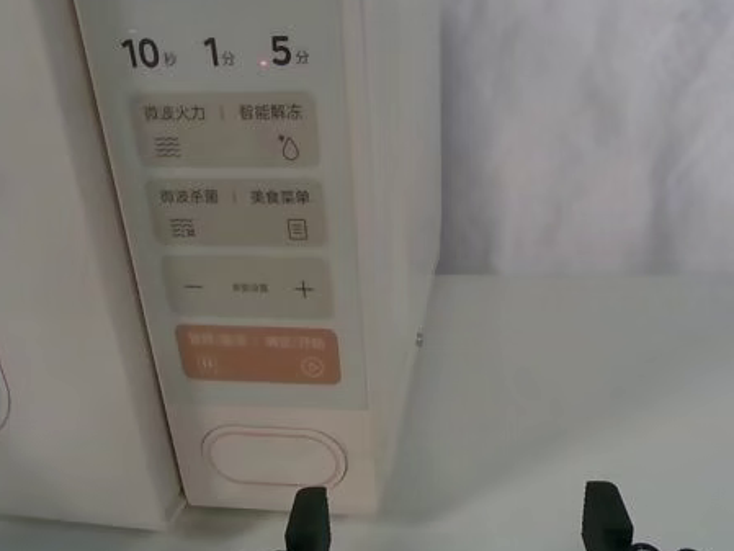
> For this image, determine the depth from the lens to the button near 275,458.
24.8 centimeters.
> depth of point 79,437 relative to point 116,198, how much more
4.6 centimeters.
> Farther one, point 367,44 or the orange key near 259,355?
The orange key near 259,355.
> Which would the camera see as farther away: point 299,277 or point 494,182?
Point 494,182.
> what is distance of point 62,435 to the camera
26.4 centimeters.
